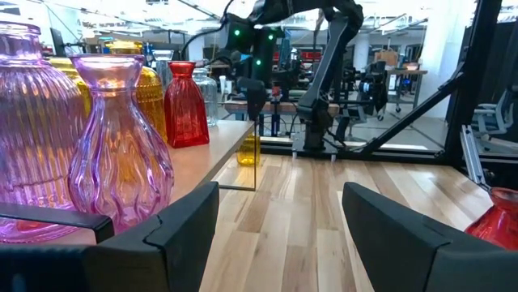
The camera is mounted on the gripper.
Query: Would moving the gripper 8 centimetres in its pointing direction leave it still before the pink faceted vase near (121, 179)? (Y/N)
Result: N
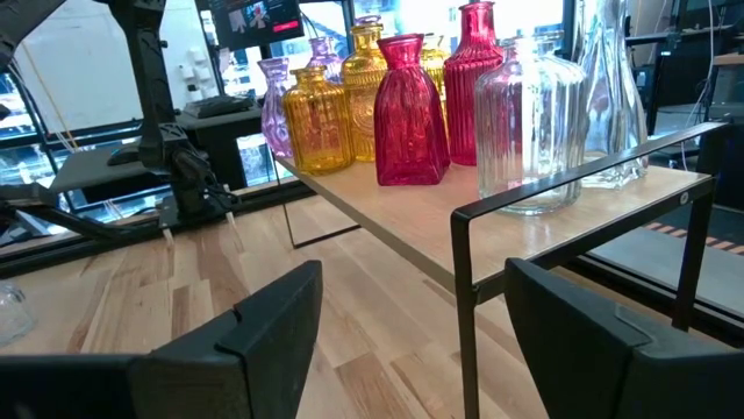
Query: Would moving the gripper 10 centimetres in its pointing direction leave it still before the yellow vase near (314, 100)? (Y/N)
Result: Y
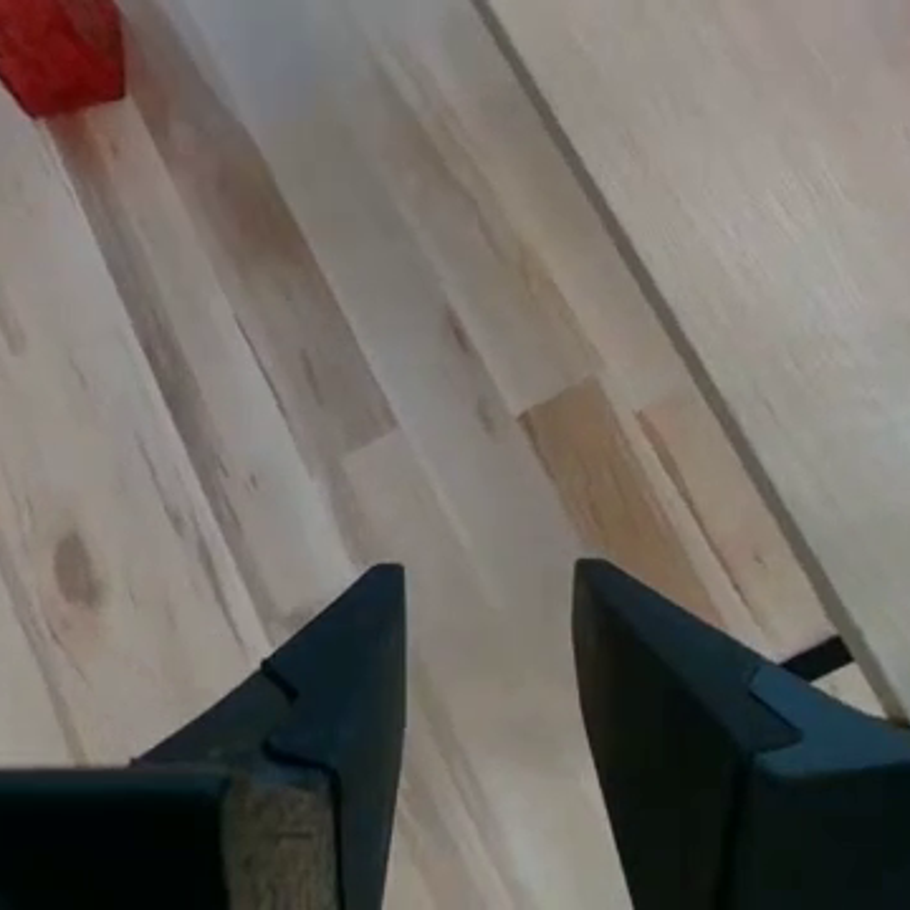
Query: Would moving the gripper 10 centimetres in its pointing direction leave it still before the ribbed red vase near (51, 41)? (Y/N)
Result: Y
